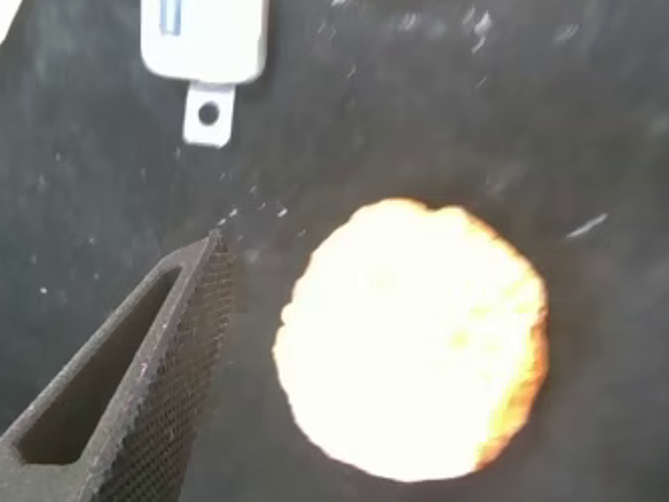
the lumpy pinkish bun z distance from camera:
0.170 meters
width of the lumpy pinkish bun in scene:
0.076 meters
